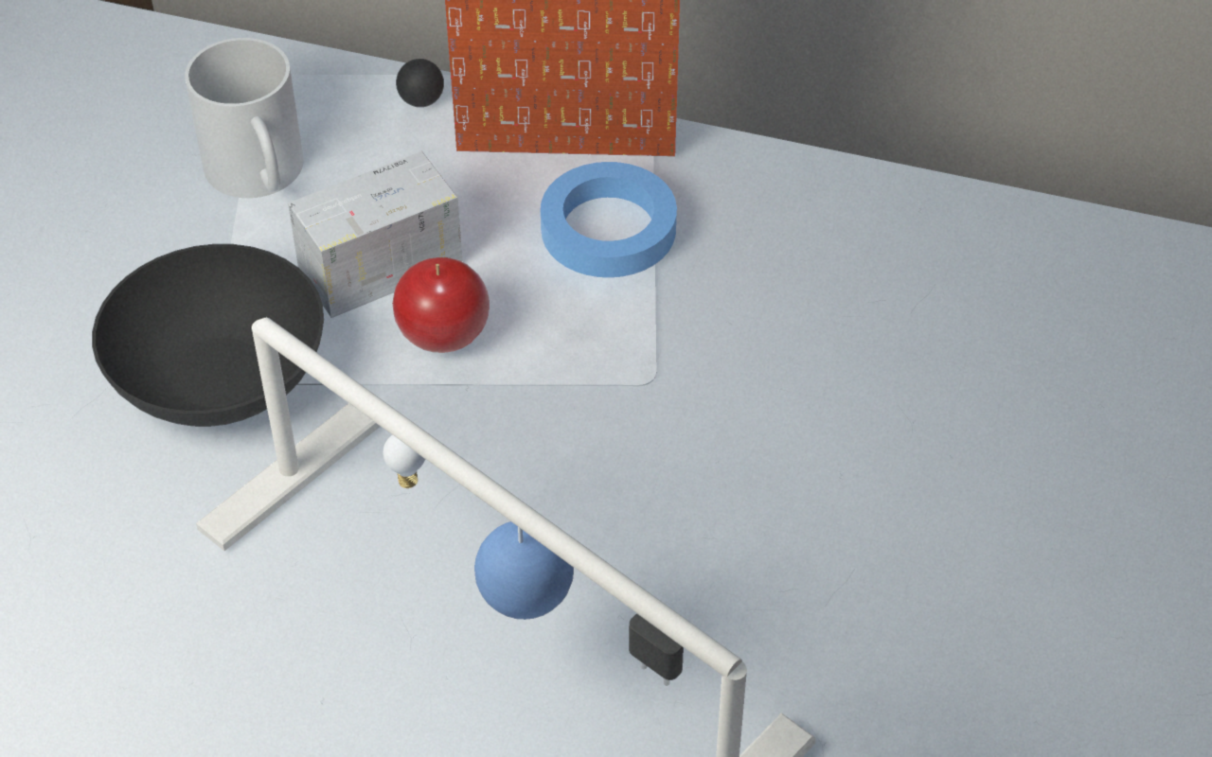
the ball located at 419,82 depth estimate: 1.84 m
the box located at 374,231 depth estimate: 1.66 m
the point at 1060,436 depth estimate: 1.62 m
